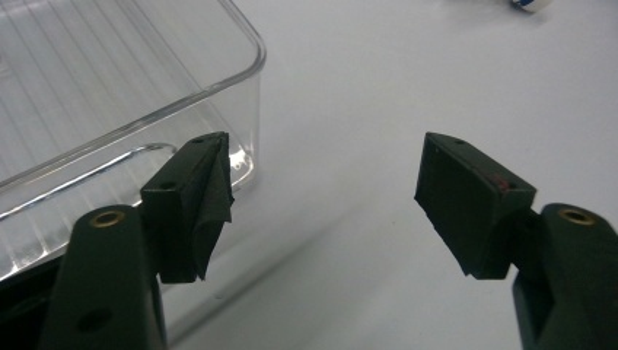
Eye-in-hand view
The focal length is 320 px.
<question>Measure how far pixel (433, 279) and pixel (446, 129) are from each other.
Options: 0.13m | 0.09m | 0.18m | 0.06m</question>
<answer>0.09m</answer>
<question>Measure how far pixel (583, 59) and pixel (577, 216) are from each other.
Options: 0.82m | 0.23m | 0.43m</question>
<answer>0.23m</answer>
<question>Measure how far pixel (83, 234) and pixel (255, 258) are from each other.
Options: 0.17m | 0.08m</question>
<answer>0.08m</answer>
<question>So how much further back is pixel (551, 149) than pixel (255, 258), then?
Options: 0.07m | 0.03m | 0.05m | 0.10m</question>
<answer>0.05m</answer>
